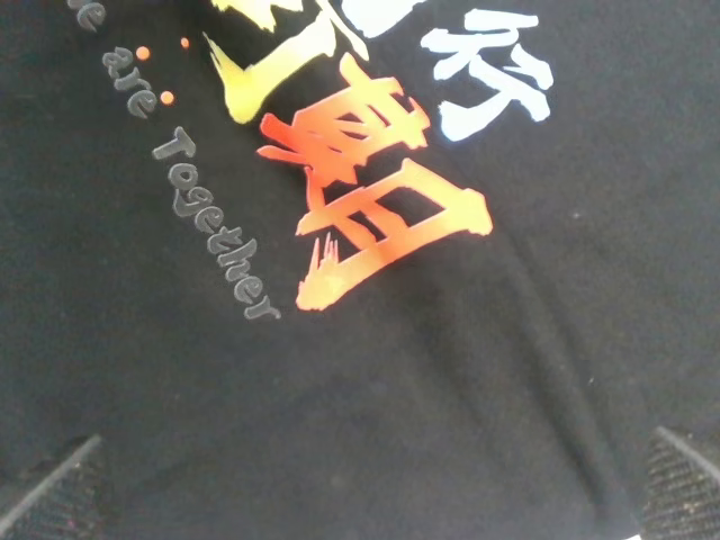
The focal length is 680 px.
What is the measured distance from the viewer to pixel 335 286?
21.6 cm

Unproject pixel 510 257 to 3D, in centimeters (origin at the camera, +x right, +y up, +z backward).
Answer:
(4.8, 0.6, -21.2)

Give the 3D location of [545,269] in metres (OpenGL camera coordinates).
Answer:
(0.059, 0.002, -0.213)

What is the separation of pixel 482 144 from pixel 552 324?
61 millimetres

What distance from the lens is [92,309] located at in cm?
21.7

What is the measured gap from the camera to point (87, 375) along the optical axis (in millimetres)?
217

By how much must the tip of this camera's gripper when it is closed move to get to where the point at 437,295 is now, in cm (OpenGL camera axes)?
(2.1, 2.4, -9.4)

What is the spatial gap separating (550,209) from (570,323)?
0.04 metres

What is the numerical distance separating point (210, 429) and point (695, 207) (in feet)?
0.55

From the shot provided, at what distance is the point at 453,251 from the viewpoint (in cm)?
21.2

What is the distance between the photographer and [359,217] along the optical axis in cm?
21.4

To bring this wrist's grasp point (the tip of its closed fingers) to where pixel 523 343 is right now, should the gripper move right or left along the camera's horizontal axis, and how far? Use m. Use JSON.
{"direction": "right", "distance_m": 0.048}

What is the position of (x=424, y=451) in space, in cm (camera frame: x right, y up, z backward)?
(2.1, -5.5, -21.4)

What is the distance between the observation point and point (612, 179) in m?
0.21

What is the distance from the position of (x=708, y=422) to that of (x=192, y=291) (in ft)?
0.55

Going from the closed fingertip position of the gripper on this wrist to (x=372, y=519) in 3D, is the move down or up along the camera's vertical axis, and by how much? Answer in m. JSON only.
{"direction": "down", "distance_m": 0.046}

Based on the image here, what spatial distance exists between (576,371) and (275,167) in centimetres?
11.5

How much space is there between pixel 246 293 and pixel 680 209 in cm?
13.8

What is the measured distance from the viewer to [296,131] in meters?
0.21

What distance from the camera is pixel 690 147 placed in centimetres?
21.3

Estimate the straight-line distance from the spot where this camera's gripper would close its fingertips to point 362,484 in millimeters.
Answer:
101

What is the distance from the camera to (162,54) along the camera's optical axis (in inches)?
8.56
